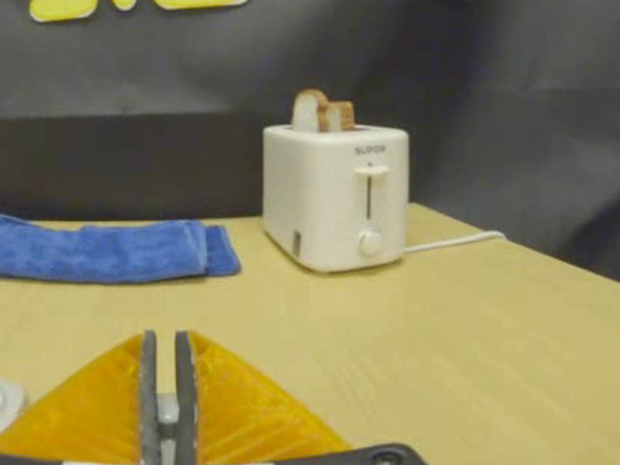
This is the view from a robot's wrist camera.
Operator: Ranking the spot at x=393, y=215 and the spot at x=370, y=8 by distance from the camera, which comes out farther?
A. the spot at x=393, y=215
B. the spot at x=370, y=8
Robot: B.
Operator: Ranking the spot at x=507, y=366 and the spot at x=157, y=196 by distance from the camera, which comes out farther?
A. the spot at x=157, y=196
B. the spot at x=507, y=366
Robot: A.
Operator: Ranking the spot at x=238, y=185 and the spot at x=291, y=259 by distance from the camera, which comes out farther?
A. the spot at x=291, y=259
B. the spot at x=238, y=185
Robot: B.
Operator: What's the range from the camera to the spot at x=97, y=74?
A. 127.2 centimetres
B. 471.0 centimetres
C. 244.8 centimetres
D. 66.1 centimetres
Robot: D.
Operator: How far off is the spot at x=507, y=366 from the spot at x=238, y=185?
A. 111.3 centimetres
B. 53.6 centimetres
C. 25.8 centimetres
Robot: B.
